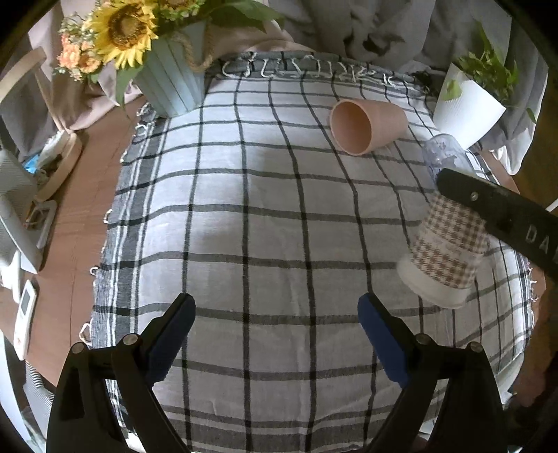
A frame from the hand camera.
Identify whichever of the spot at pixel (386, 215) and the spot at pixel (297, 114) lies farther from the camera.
The spot at pixel (297, 114)

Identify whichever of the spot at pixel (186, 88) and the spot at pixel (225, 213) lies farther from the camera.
The spot at pixel (186, 88)

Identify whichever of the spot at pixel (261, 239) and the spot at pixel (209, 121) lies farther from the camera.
The spot at pixel (209, 121)

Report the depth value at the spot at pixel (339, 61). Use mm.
325mm

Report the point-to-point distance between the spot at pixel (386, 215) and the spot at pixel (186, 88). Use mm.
344mm

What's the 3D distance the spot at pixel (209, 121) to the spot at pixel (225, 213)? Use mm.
177mm

